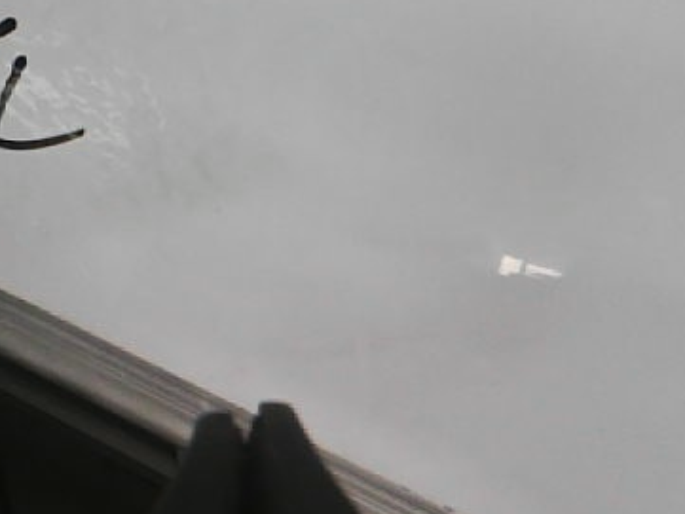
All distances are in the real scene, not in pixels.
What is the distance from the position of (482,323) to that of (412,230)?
0.108 ft

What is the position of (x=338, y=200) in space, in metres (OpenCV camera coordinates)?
(-0.001, -0.017, 0.280)

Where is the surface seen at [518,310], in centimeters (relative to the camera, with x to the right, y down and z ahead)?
(4.9, 1.5, 26.8)

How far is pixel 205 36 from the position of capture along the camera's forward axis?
0.948ft

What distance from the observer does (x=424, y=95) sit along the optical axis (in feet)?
0.889

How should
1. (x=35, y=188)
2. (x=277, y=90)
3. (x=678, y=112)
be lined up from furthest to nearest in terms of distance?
(x=35, y=188), (x=277, y=90), (x=678, y=112)

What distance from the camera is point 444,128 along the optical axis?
270 mm

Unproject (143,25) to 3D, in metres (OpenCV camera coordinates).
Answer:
(-0.065, -0.075, 0.295)

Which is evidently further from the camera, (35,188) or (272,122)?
(35,188)

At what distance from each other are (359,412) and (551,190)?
8.6cm

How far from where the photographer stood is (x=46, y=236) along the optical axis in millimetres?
309

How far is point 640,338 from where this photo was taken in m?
0.259

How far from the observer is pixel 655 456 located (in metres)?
0.260

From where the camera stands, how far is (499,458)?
272 millimetres

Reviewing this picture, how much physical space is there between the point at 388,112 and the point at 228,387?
3.92 inches

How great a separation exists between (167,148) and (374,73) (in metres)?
0.072

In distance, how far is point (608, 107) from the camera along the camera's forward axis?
0.844 feet

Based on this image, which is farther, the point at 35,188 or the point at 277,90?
the point at 35,188

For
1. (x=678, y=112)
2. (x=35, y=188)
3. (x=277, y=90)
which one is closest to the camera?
(x=678, y=112)

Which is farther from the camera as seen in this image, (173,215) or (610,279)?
(173,215)

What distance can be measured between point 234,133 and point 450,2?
0.249 feet

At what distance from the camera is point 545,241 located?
0.867ft

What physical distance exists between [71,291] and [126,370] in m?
0.034
